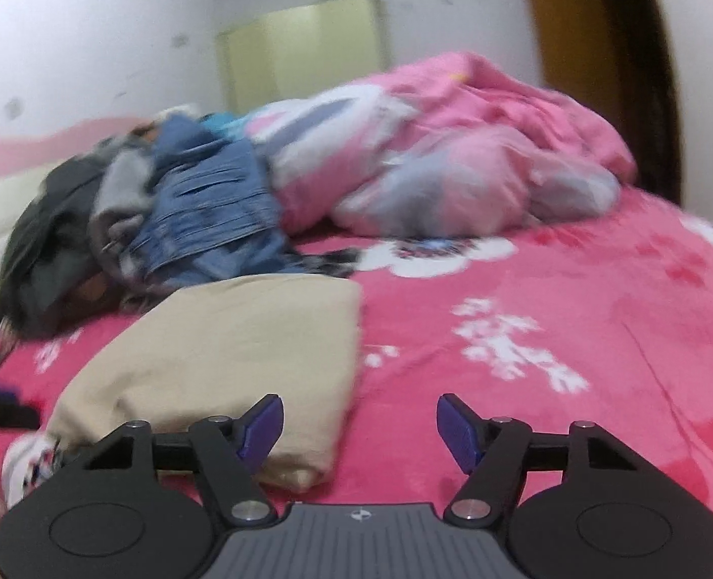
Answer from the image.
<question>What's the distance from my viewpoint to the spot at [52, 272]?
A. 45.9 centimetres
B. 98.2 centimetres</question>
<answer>A</answer>
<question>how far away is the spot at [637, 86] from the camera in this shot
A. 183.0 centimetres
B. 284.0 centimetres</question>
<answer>A</answer>
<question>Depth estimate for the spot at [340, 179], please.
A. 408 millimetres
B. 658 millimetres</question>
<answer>B</answer>
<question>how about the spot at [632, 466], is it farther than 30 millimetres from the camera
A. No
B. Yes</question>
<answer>B</answer>
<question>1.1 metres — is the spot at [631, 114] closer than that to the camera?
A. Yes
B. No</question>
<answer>B</answer>
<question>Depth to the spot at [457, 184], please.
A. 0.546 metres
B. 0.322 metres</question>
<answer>A</answer>
